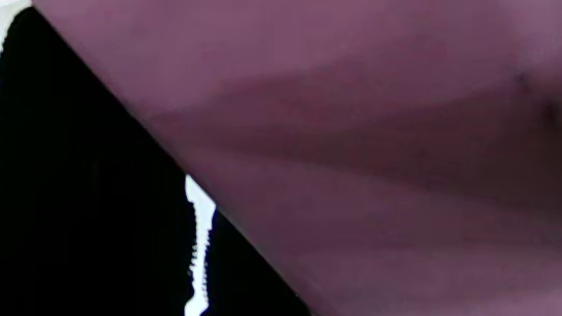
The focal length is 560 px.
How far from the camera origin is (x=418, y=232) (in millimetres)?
75

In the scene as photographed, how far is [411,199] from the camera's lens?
0.072 metres

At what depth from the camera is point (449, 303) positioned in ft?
0.269

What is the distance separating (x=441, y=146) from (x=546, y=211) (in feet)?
0.044

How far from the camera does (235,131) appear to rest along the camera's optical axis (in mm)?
69

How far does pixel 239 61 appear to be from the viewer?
6.3 cm

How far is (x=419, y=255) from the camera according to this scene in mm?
78

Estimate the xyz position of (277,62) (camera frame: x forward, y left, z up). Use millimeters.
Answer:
(62, 1, 10)

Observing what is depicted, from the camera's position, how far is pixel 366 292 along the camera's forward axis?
83mm

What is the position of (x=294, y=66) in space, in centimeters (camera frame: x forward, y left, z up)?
(6.2, -0.1, 1.0)

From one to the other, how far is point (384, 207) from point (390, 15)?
0.025 meters

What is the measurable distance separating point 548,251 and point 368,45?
33 millimetres

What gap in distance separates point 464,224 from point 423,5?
2.8 centimetres

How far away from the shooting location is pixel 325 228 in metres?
0.077

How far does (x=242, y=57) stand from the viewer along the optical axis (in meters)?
0.062

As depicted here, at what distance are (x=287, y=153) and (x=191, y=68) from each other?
0.016 metres

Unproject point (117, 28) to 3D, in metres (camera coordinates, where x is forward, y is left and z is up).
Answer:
(0.062, 0.019, 0.015)
